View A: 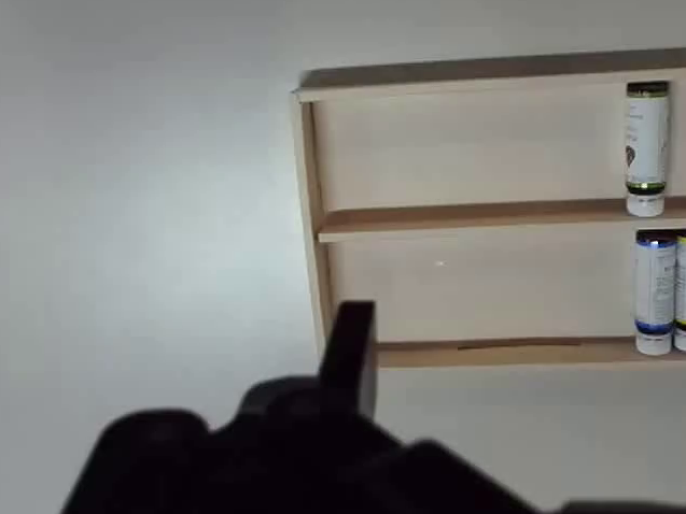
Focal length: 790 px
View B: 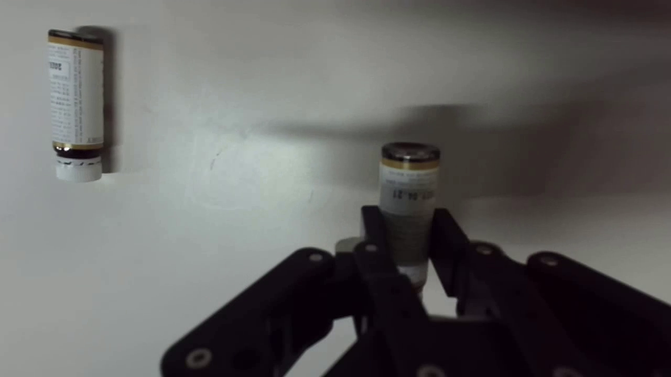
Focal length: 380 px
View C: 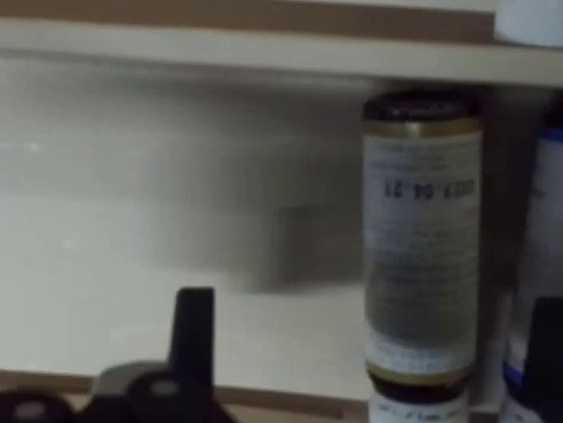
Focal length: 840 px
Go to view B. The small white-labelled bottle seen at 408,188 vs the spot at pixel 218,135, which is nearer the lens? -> small white-labelled bottle seen at 408,188
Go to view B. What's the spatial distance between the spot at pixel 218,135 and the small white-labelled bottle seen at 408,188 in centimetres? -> 12
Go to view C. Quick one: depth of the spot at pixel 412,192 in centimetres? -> 17
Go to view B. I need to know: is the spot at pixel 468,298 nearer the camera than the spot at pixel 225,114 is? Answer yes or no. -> Yes.
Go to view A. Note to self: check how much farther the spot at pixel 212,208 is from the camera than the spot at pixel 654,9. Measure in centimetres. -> 8
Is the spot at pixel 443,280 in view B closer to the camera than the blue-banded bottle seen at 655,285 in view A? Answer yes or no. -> Yes.
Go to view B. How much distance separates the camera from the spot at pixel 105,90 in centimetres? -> 22
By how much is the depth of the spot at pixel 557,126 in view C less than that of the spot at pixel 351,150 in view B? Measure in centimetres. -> 5
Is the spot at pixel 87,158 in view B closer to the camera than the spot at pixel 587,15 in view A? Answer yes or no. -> Yes.
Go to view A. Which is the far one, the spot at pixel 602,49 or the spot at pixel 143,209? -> spot at pixel 143,209
